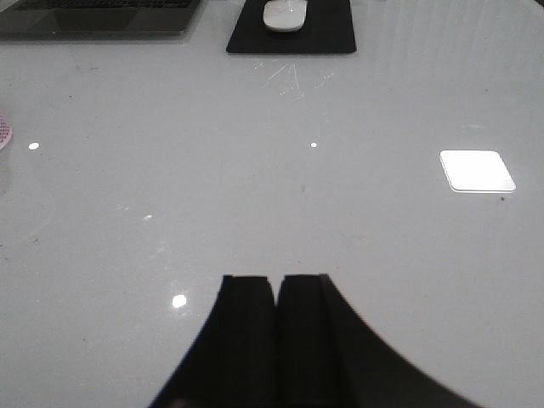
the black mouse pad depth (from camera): 57.9cm
